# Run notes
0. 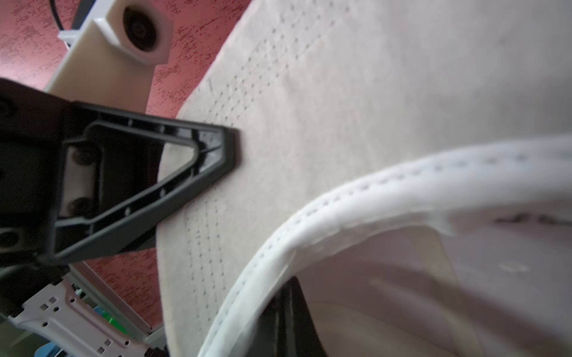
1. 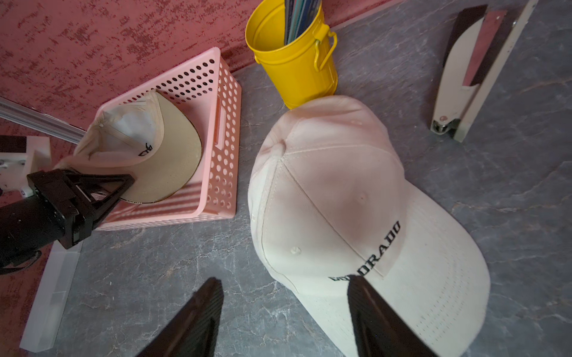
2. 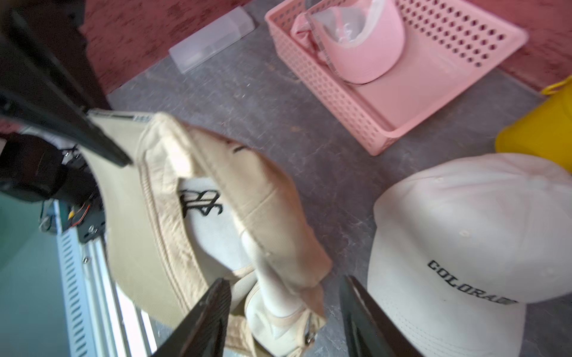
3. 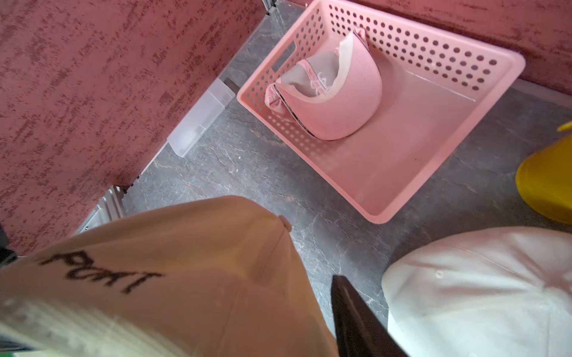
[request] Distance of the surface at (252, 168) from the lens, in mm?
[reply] approximately 442 mm
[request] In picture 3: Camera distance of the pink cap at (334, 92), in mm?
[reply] approximately 387 mm
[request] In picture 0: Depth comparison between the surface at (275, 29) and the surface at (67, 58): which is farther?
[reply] the surface at (67, 58)
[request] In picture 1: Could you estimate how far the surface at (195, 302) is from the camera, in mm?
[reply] approximately 78 mm
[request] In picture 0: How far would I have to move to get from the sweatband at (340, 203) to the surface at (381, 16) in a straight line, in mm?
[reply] approximately 42 mm
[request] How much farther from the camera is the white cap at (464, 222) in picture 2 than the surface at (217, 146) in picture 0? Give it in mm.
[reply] 120 mm
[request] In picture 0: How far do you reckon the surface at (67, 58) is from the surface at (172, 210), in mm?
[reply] approximately 99 mm
